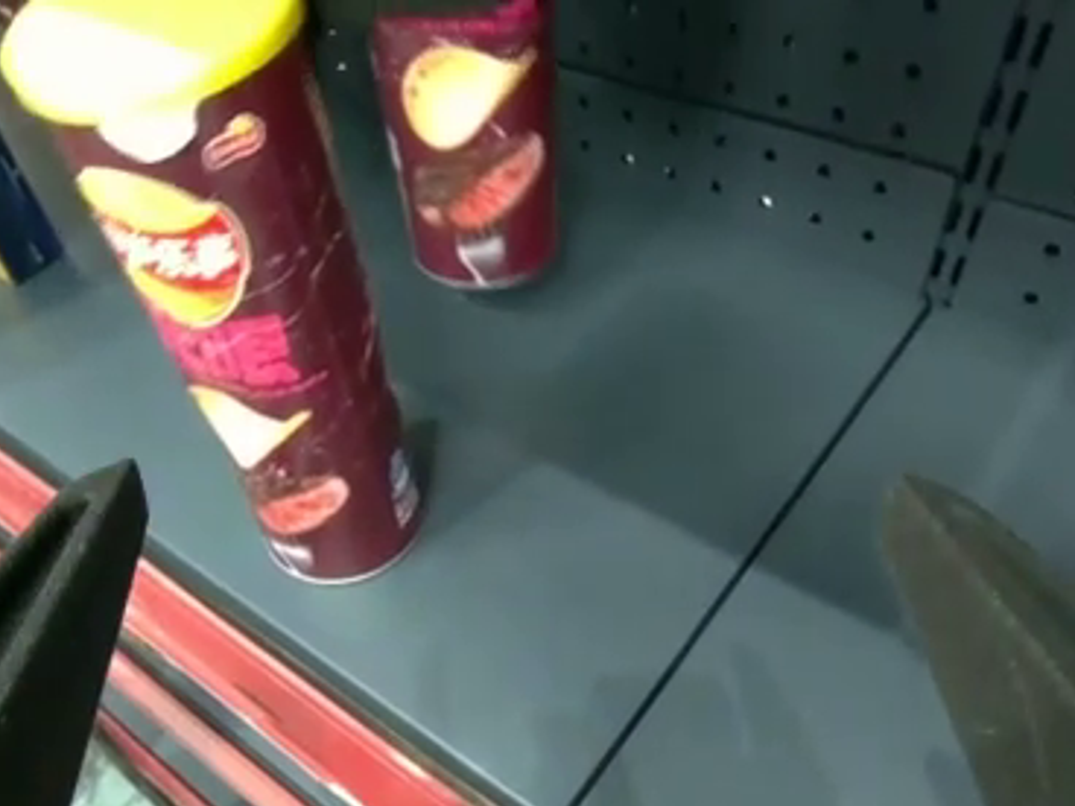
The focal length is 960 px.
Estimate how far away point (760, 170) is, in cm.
43.8
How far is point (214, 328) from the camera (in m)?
0.268
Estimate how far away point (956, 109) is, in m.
0.366
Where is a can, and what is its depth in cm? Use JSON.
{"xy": [465, 68], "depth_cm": 35.3}
